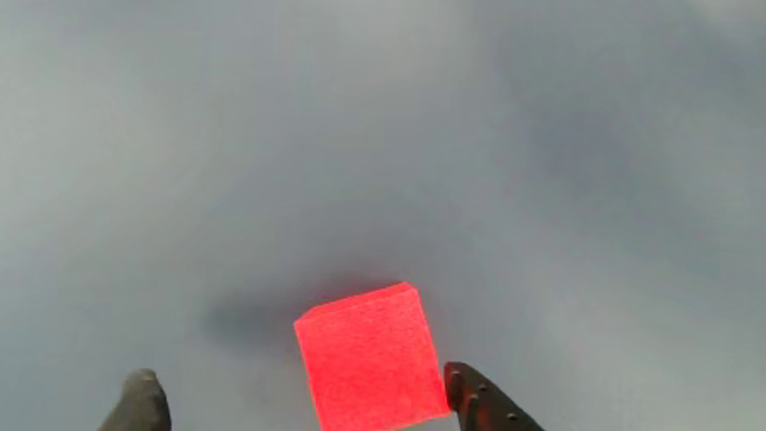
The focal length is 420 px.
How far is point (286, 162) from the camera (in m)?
0.163
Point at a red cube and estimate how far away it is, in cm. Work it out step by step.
Position in the image: (371, 360)
Endpoints: (308, 380), (433, 347)
Span in pixels = √((433 - 308)² + (380 - 347)²) = 129 px
Actual span ≈ 3.8 cm
Distance = focal length × actual span / span in pixels = 420 × 3.8 / 129 = 12.4 cm
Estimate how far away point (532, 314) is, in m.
0.164
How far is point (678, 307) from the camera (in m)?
0.168
